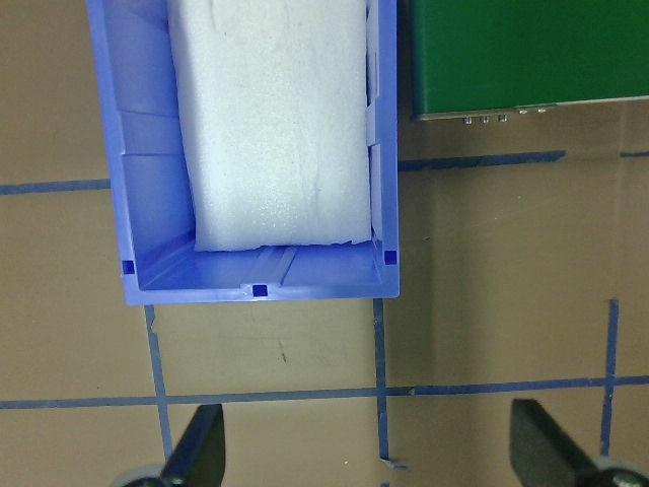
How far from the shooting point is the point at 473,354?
0.489 metres

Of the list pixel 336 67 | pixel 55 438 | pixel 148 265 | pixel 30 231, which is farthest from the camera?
pixel 55 438

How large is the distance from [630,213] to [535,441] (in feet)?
1.356

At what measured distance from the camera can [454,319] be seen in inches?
18.94

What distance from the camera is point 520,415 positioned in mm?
137

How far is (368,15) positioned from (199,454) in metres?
0.358

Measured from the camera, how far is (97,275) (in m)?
0.482

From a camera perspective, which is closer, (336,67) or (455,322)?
(336,67)

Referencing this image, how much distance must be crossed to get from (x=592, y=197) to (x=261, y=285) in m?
0.332

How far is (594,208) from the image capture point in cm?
45.4

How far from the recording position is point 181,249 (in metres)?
0.415

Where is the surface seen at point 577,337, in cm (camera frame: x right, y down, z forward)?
(25.7, 9.4, 48.2)

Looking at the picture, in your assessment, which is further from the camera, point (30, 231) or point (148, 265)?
point (30, 231)

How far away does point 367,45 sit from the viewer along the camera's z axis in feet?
1.285

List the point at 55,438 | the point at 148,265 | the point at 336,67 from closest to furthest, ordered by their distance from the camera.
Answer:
the point at 148,265
the point at 336,67
the point at 55,438

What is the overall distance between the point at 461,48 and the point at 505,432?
1.289 feet

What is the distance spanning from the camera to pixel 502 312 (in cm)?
47.9

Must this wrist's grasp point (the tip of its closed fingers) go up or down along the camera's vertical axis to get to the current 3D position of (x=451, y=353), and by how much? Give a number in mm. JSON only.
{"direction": "down", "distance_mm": 55}

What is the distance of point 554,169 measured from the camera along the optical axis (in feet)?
1.468

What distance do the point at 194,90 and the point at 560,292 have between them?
1.309ft

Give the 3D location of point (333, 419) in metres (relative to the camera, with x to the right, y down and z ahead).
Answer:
(0.006, 0.188, 0.509)

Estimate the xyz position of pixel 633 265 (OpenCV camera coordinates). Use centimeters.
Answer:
(30.4, 2.0, 46.6)

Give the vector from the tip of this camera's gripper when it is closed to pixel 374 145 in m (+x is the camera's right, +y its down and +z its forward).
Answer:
(0.023, -0.133, 0.195)

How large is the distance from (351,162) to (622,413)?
0.395 m

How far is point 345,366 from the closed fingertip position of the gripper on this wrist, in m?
0.343

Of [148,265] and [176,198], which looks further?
[176,198]

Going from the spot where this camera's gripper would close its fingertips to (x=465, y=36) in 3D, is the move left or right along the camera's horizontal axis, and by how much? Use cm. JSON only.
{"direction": "right", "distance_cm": 9.3}
